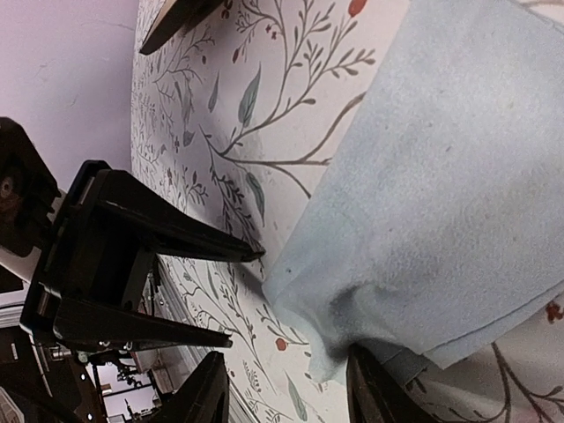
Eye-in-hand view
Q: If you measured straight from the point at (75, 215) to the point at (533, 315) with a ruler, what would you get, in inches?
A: 7.0 in
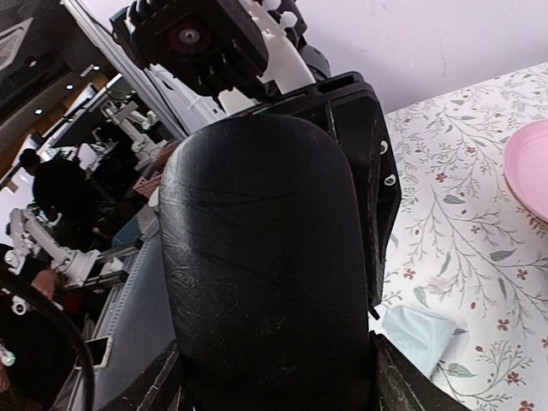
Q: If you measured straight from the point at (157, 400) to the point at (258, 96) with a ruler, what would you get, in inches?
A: 5.4 in
